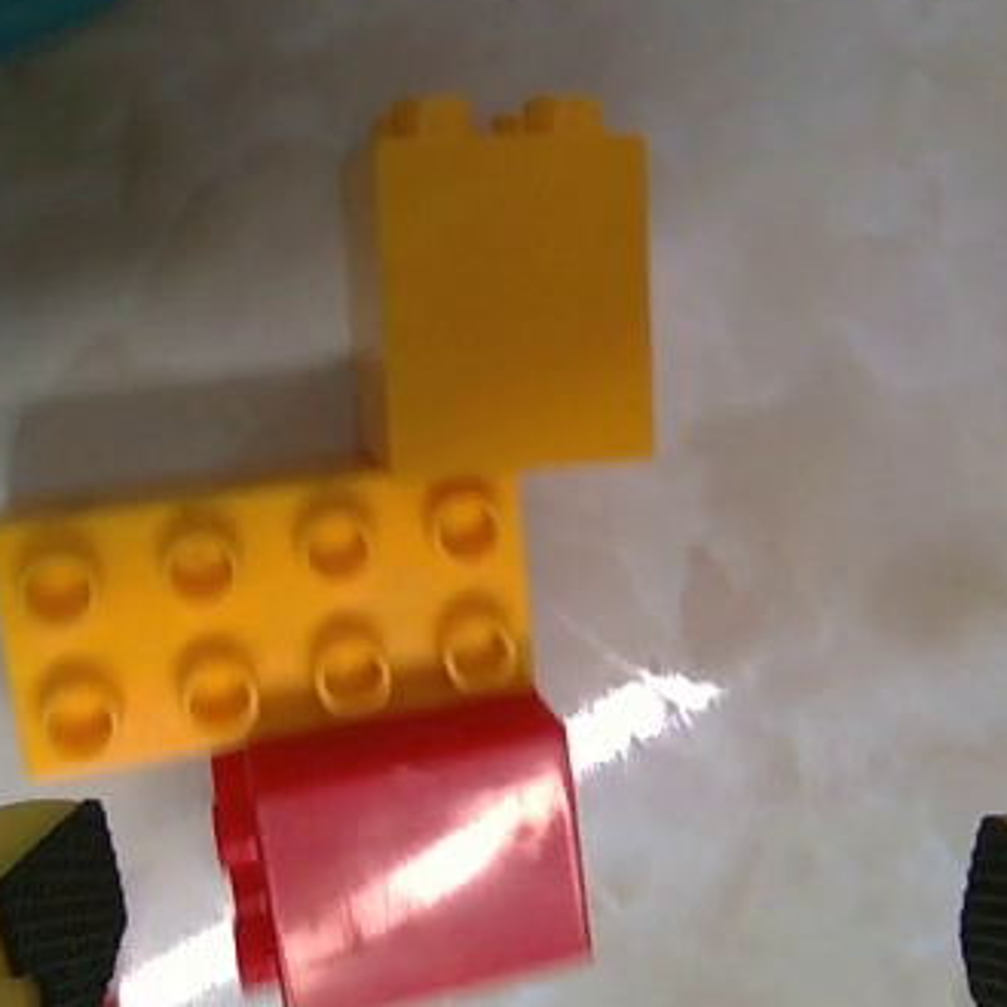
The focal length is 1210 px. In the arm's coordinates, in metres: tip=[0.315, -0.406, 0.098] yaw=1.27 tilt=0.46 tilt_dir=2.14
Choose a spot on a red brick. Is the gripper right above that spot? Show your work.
Red brick: at (408, 864)
Where the gripper would land: (399, 652)
Gap right in the image ~ -0.001 m
Gap up in the image ~ -0.022 m
Image right, in the arm's axes = (cos(yaw), sin(yaw)) = (cos(1.27), sin(1.27)) = (0.296, 0.955)
Image up, in the arm's axes = (-sin(yaw), cos(yaw)) = (-0.955, 0.296)
Move = gap right * image right + gap up * image up = -0.001 * (0.296, 0.955) + (-0.022) * (-0.955, 0.296) = (0.021, -0.007) m
New position = tip + move = (0.315, -0.406) + (0.021, -0.007) = (0.336, -0.413) m
Distance to move = sqrt(0.021**2 + (-0.007)**2) = 0.022 m
Lined up (within 0.02 m)? 0.022 >= 0.02, so no
